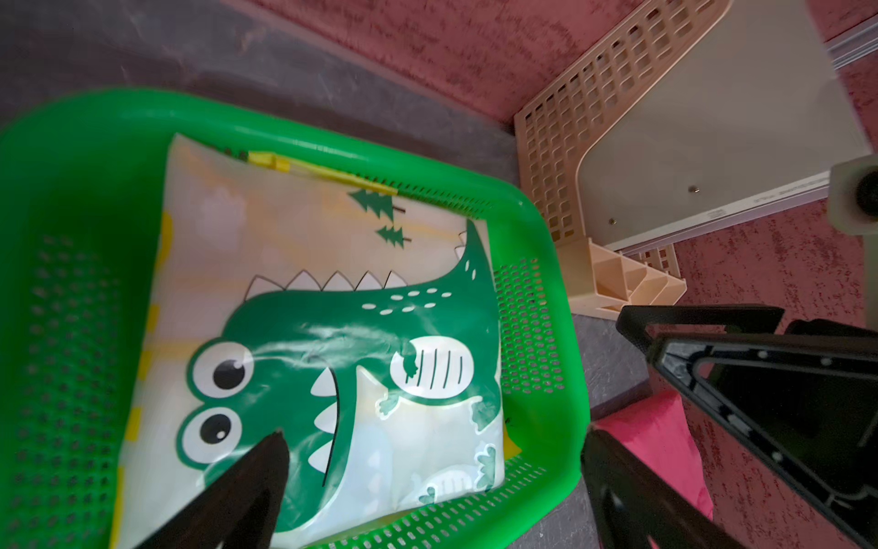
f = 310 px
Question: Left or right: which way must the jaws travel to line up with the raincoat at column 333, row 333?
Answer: left

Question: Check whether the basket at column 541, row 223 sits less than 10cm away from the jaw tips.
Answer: nope

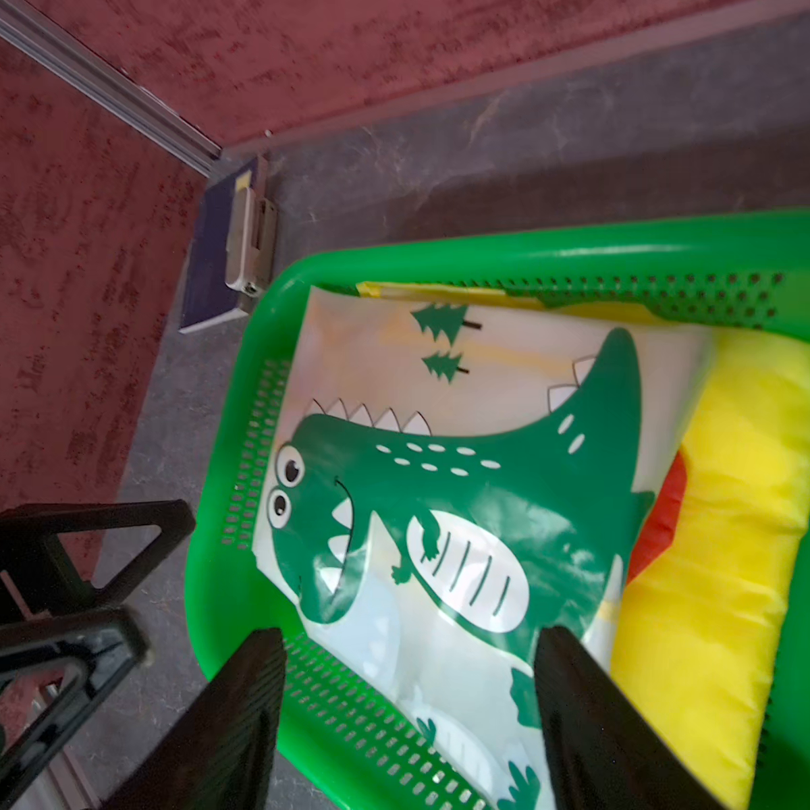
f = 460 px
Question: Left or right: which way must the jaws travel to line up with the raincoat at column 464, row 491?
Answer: right

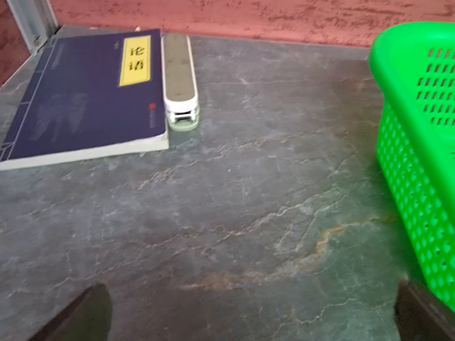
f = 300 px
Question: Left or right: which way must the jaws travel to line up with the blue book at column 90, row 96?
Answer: left

